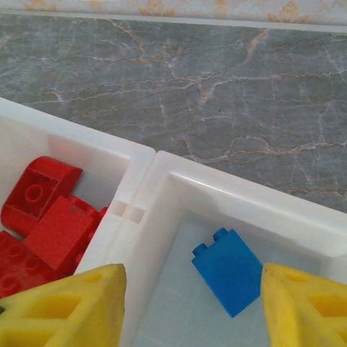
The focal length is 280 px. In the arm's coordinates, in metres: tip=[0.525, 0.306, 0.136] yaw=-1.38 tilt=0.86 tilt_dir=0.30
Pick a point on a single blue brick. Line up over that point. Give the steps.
Single blue brick: pixel (228, 269)
Going straight down, the gripper lands at: (209, 282)
Error right in the image ≈ 0.011 m
Error up in the image ≈ 0.007 m
Image right, in the arm's axes = (cos(yaw), sin(yaw)) = (cos(-1.38), sin(-1.38)) = (0.190, -0.982)
Image up, in the arm's axes = (-sin(yaw), cos(yaw)) = (0.982, 0.190)
Move = error right * image right + error up * image up = 0.011 * (0.190, -0.982) + 0.007 * (0.982, 0.190) = (0.009, -0.009) m
Goal = tip + move = (0.525, 0.306) + (0.009, -0.009) = (0.534, 0.297) m
Distance to move = sqrt(0.009^2 + (-0.009)^2) = 0.013 m
Lined up already (within 0.02 m)? 0.013 < 0.02, so yes
